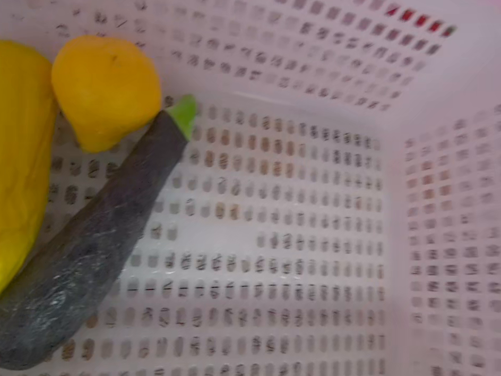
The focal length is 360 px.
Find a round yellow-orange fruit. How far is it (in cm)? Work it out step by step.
Position in the image: (107, 87)
Opposite edges: (61, 109), (152, 62)
Apparent size = √((152 − 61)² + (109 − 62)²) = 102 px
Actual size ≈ 5.2 cm
Depth = focal length × actual size / apparent size = 360 × 5.2 / 102 = 18.4 cm
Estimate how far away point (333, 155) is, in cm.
27.5
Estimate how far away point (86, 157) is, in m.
0.217
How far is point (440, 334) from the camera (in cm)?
23.7
